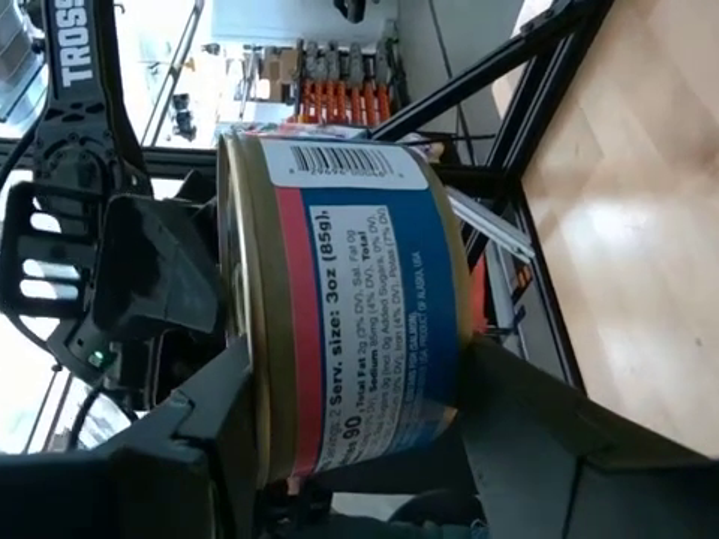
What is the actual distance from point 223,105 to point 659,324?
4.227 m

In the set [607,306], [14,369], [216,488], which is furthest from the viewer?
[14,369]

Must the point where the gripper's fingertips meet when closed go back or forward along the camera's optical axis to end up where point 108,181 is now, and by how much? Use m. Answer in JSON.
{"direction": "forward", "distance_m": 0.171}

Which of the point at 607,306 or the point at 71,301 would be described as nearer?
the point at 71,301

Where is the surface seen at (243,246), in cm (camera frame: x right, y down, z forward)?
(-2.1, -0.4, 8.6)

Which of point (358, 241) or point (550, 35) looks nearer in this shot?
point (358, 241)

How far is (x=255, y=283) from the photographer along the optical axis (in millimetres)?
84

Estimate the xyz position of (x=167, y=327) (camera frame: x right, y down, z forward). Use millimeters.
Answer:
(-77, 23, 188)

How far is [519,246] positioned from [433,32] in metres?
3.459

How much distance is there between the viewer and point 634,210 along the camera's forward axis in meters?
0.414

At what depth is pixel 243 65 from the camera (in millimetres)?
4263

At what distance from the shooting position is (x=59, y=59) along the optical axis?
296mm

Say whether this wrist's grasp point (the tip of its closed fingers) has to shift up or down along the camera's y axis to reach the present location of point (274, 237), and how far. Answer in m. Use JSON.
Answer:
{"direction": "up", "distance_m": 0.025}

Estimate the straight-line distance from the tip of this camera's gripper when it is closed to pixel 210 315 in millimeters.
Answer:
70

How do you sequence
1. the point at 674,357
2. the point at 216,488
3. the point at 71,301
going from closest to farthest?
the point at 216,488 < the point at 71,301 < the point at 674,357

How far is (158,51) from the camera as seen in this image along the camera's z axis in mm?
3779

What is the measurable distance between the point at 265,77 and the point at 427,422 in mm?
4582

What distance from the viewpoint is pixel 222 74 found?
13.704 ft

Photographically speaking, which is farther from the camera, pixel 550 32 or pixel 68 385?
pixel 68 385

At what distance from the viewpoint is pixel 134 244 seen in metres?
0.189

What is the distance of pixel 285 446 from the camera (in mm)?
89

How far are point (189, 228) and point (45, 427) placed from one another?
8.597 feet

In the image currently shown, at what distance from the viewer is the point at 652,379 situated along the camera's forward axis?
38.6 centimetres

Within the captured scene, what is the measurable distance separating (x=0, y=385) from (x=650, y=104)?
267.0 centimetres

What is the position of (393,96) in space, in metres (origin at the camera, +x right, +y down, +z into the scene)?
(0.285, -1.513, 4.278)

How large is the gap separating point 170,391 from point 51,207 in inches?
4.07

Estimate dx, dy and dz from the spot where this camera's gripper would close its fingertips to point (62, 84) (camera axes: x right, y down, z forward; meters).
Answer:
(-0.192, -0.138, 0.185)
